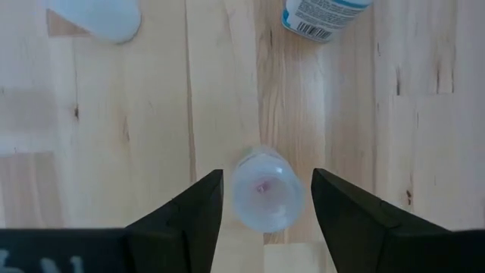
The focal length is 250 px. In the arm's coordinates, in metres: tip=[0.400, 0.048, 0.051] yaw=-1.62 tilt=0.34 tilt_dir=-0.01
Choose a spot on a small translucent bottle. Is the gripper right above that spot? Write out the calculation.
Small translucent bottle: at (264, 192)
Spot straight below the gripper: (268, 179)
Error right in the image ≈ -0.002 m
Error up in the image ≈ -0.005 m
Image right, in the arm's axes = (cos(yaw), sin(yaw)) = (cos(-1.62), sin(-1.62)) = (-0.049, -0.999)
Image up, in the arm's axes = (-sin(yaw), cos(yaw)) = (0.999, -0.049)
Move = error right * image right + error up * image up = -0.002 * (-0.049, -0.999) + (-0.005) * (0.999, -0.049) = (-0.005, 0.002) m
Target = tip + move = (0.400, 0.048) + (-0.005, 0.002) = (0.395, 0.050) m
Length of the move = sqrt((-0.005)^2 + 0.002^2) = 0.005 m
Lined up (within 0.02 m)? 0.005 < 0.02, so yes
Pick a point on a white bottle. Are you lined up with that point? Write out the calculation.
White bottle: at (92, 17)
Spot straight below the gripper: (268, 179)
Error right in the image ≈ -0.085 m
Error up in the image ≈ 0.076 m
Image right, in the arm's axes = (cos(yaw), sin(yaw)) = (cos(-1.62), sin(-1.62)) = (-0.049, -0.999)
Image up, in the arm's axes = (-sin(yaw), cos(yaw)) = (0.999, -0.049)
Move = error right * image right + error up * image up = -0.085 * (-0.049, -0.999) + 0.076 * (0.999, -0.049) = (0.080, 0.081) m
Target = tip + move = (0.400, 0.048) + (0.080, 0.081) = (0.480, 0.129) m
Length of the move = sqrt(0.080^2 + 0.081^2) = 0.114 m
Lined up (within 0.02 m)? 0.114 >= 0.02, so no
